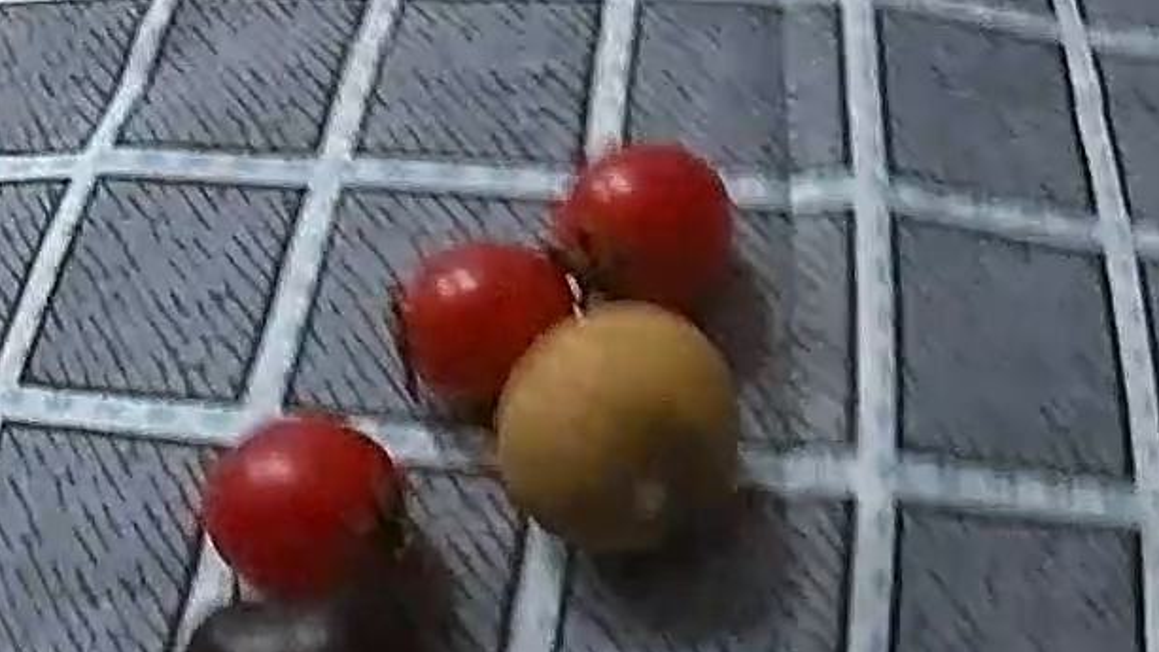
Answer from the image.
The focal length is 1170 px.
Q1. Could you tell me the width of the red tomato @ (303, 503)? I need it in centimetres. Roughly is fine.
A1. 2

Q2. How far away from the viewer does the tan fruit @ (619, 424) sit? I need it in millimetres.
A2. 117

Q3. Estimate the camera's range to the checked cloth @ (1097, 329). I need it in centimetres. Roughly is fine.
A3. 14

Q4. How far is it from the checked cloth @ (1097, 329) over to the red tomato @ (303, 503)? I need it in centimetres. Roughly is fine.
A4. 11

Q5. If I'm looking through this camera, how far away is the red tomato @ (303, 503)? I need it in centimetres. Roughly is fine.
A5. 12

